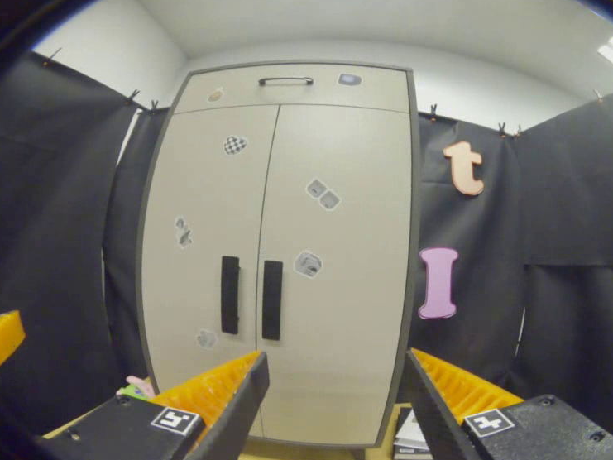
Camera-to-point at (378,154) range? roughly 44.3 centimetres
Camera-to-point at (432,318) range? roughly 88.3 centimetres
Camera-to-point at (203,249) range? roughly 45.0 centimetres
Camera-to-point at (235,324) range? roughly 40.0 centimetres
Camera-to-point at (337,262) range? roughly 42.5 centimetres
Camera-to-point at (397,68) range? roughly 48.0 centimetres
